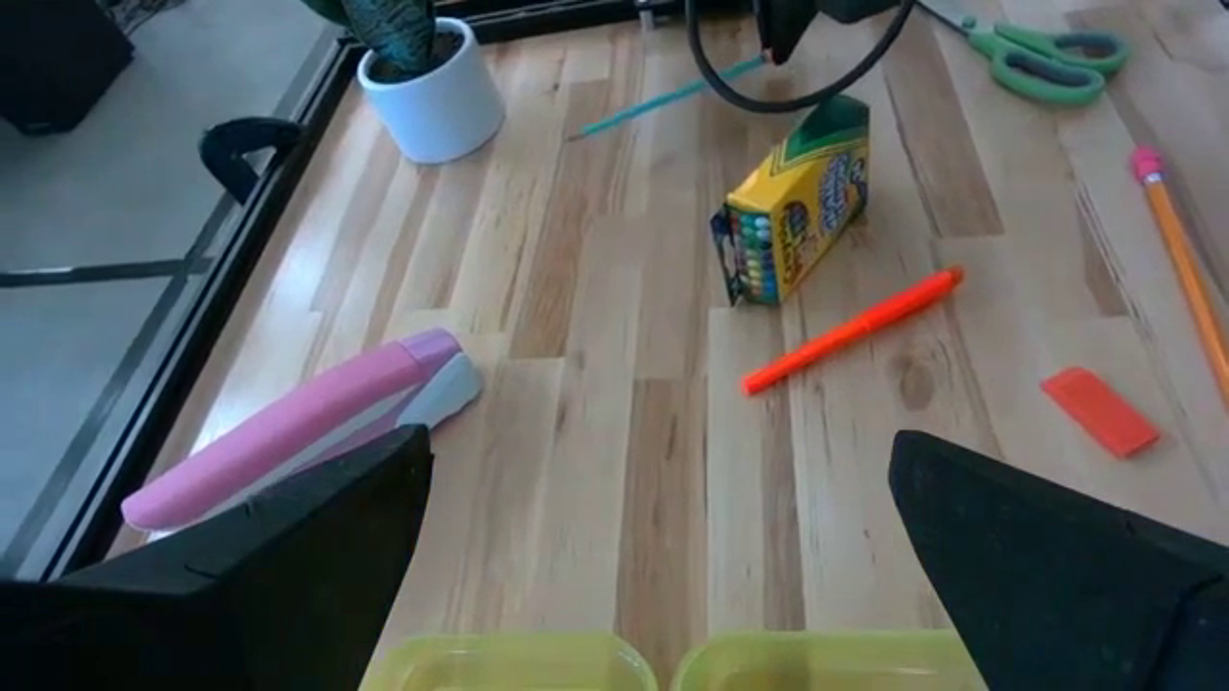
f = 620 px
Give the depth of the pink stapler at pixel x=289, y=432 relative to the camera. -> Around 12.4 inches.
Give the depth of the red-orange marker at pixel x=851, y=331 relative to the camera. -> Around 13.9 inches.
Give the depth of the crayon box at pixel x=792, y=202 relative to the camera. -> Around 13.3 inches.
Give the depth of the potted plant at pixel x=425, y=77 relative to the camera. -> Around 19.0 inches.
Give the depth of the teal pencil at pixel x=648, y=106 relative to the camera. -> Around 20.5 inches.
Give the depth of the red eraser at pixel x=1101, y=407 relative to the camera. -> Around 12.1 inches.
